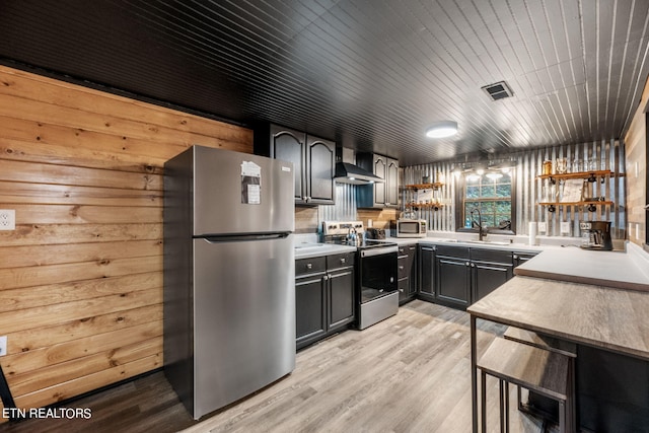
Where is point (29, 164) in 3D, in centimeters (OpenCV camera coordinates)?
(-190, -33, 184)

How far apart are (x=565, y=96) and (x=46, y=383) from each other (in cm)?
429

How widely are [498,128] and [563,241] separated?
5.81 feet

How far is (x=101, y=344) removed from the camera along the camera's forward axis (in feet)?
6.89

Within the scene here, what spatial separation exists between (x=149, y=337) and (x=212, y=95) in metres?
2.01

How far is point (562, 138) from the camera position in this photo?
336 centimetres

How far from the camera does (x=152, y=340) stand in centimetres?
233

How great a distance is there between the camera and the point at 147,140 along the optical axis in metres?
2.32

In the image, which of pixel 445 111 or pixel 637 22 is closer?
pixel 637 22

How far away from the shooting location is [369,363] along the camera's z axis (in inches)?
97.0

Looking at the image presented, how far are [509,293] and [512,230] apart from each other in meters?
3.02

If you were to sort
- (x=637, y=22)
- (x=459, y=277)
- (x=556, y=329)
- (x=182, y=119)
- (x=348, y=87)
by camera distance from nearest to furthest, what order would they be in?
(x=556, y=329), (x=637, y=22), (x=348, y=87), (x=182, y=119), (x=459, y=277)

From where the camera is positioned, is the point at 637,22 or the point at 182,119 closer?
the point at 637,22

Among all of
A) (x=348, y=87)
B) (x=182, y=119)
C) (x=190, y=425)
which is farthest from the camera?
(x=182, y=119)

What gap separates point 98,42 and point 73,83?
2.16 ft

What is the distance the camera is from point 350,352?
8.72 ft

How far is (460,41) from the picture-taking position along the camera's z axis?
157 centimetres

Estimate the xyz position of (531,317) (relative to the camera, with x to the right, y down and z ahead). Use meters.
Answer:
(0.86, 0.42, 1.18)

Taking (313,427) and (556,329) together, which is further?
(313,427)

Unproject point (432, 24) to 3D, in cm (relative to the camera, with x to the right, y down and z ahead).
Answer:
(55, -97, 144)

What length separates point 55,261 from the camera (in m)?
1.92

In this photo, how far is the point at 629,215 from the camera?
2.97 meters

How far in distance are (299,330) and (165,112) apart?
2.23 meters
